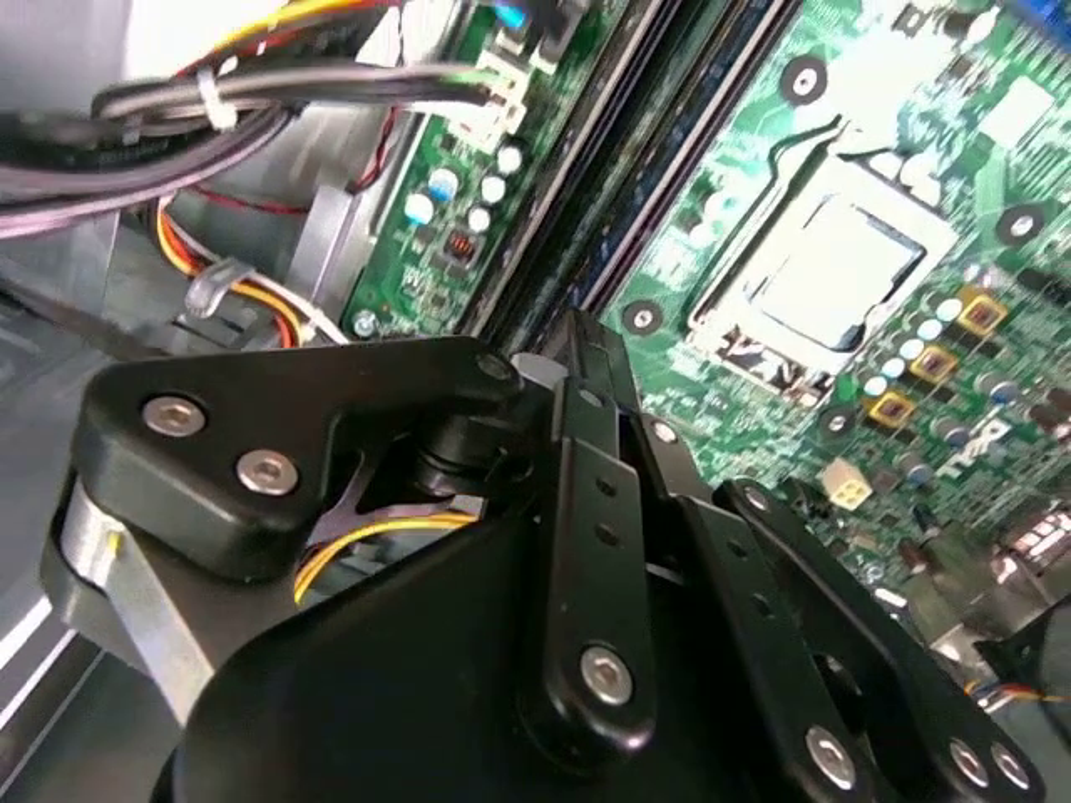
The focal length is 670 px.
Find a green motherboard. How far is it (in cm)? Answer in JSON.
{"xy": [437, 246], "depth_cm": 18.8}
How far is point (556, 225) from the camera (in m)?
0.18
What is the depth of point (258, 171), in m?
0.20
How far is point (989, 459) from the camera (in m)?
0.22
